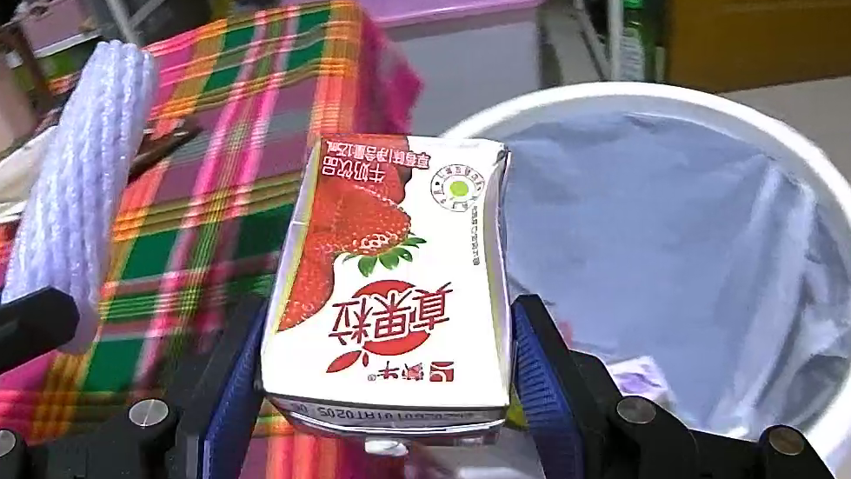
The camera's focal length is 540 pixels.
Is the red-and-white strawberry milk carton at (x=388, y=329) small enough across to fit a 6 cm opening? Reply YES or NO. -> YES
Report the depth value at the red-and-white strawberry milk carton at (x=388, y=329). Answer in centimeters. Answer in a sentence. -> It's 10.6 cm away.
